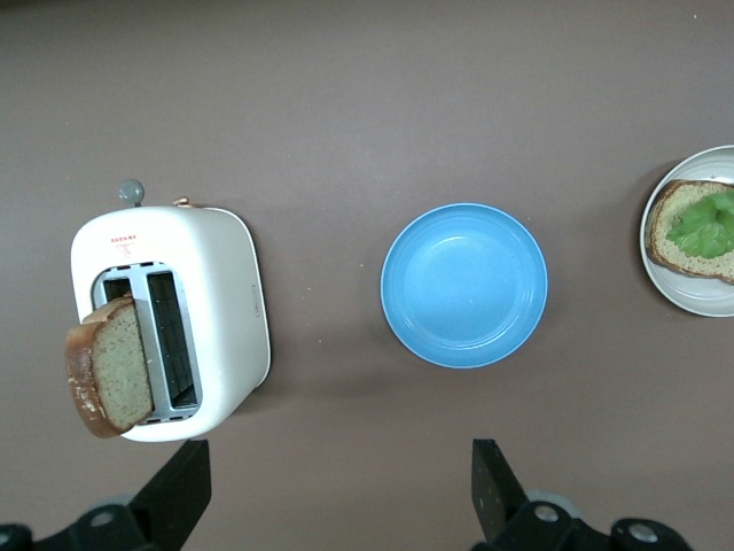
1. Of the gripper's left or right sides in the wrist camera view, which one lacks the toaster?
Right
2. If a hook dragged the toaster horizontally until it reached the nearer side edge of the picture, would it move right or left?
Left
